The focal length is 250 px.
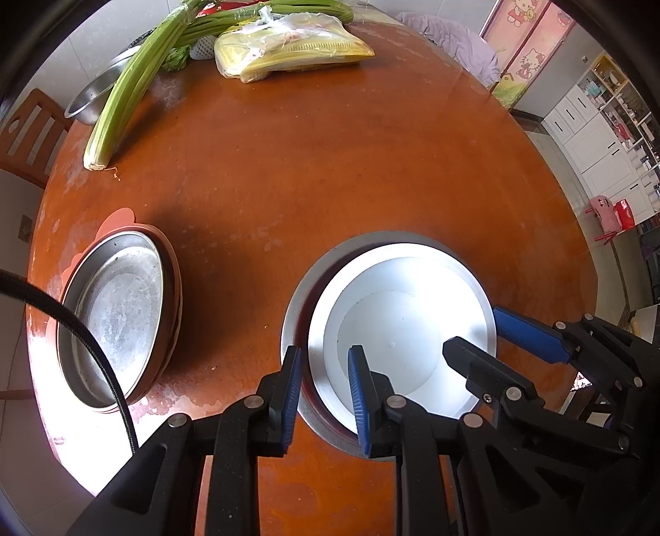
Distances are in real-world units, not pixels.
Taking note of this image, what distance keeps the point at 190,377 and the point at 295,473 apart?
4.31 inches

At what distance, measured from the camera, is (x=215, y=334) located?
0.175m

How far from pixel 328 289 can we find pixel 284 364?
0.045 meters

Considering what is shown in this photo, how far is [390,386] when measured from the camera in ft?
0.295

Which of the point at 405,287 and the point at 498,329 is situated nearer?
the point at 498,329

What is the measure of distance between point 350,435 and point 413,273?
0.101m

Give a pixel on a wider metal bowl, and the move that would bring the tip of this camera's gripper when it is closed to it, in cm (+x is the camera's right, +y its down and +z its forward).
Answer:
(297,305), offset (-1.7, -2.5, 1.0)

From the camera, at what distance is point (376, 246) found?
152mm

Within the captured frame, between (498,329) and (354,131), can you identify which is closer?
(498,329)

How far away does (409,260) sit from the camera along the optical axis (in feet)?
0.445

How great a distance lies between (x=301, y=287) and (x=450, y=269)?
0.085 meters

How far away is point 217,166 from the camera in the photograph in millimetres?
208

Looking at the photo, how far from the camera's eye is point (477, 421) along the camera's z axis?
6.2 cm

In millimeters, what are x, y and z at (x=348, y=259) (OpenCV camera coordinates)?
(12, -17, 147)

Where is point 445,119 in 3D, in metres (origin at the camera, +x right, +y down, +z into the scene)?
(0.158, -0.227, 0.258)

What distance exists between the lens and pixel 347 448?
4.90 inches

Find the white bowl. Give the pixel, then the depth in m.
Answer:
[403, 329], 0.155 m

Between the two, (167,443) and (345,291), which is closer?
(167,443)

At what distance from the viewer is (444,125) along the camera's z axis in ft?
0.833
